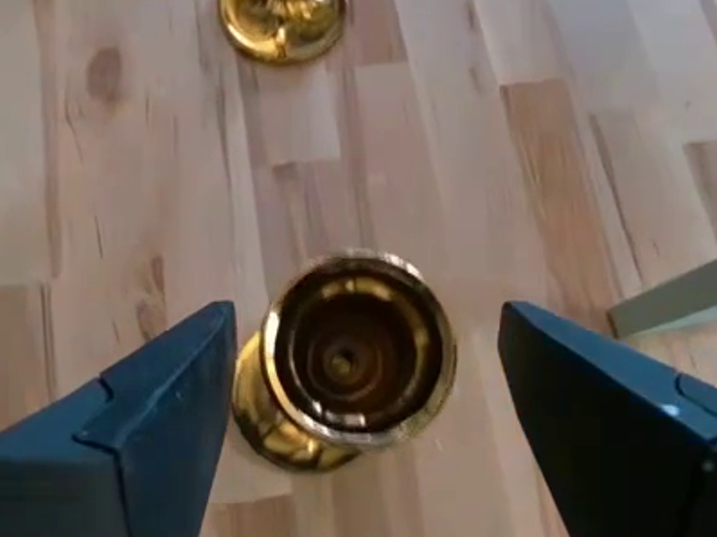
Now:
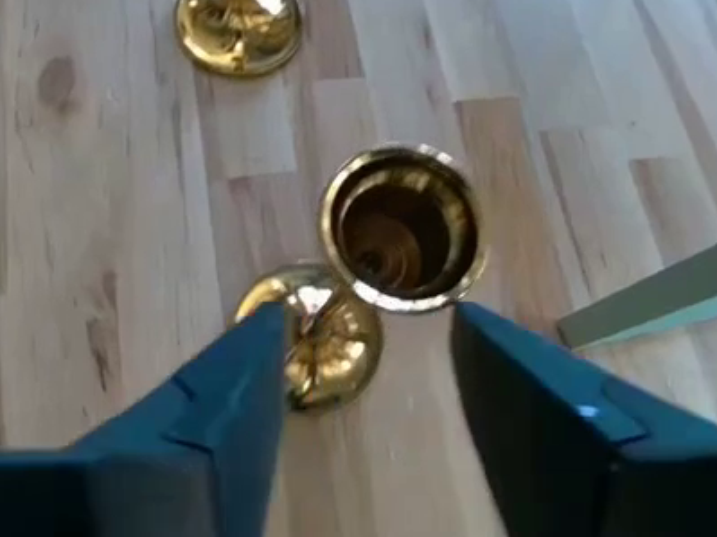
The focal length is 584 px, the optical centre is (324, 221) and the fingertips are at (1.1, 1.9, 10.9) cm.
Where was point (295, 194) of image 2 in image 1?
[339, 181]
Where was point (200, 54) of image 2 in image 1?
[243, 42]
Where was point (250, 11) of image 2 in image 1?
out of view
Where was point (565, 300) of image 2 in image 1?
[615, 289]
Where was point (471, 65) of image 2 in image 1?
[518, 48]
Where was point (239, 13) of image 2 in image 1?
[282, 0]
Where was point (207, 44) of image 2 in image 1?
[250, 31]
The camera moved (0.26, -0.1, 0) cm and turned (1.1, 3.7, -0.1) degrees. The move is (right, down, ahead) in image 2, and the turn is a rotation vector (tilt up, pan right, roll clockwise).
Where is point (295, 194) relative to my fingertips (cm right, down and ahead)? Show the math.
In image 1: (339, 181)
Lens distortion: small
With the camera's turn undone = (339, 181) rotated by (-1.1, -3.7, 0.1) degrees = (301, 192)
Shift in x = 301 - 295 = 6 px, too small to triangulate
Depth by eye ≈ 27.9 cm
Right of the camera = (x - centre x) * depth / focal length = (295 - 324) * 27.9 / 584 = -1.4 cm
Down from the camera = (y - centre y) * depth / focal length = (194 - 221) * 27.9 / 584 = -1.3 cm
Offset = (right, down, depth) - fingertips = (-1.4, -1.3, 27.9) - (1.1, 1.9, 10.9) = (-2.5, -3.2, 17.0) cm
Between the fingers? no
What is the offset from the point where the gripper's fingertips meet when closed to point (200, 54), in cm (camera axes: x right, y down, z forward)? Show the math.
In image 1: (243, 42)
Lens distortion: small
With the camera's turn undone = (243, 42) rotated by (-1.1, -3.7, 0.1) degrees = (205, 52)
Shift in x = 205 - 200 = 5 px, too small to triangulate
Depth by eye ≈ 28.7 cm
Right of the camera = (x - centre x) * depth / focal length = (200 - 324) * 28.7 / 584 = -6.1 cm
Down from the camera = (y - centre y) * depth / focal length = (54 - 221) * 28.7 / 584 = -8.2 cm
Offset = (right, down, depth) - fingertips = (-6.1, -8.2, 28.7) - (1.1, 1.9, 10.9) = (-7.2, -10.1, 17.8) cm
Between the fingers? no
